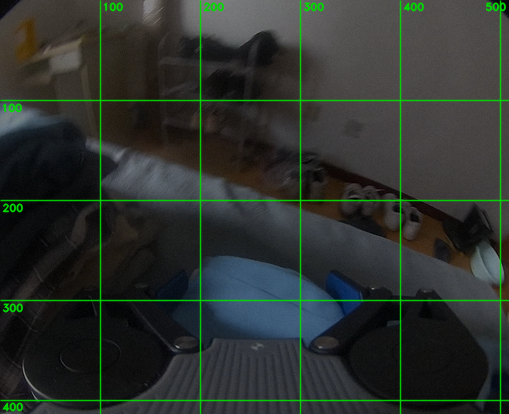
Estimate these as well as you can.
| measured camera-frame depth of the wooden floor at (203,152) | 1253 mm |
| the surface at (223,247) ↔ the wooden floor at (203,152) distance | 1113 mm |
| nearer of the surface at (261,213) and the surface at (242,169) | the surface at (261,213) |
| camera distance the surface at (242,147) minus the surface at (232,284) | 997 mm |
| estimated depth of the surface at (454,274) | 264 mm |
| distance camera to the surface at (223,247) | 242 mm |
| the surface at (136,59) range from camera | 918 mm |
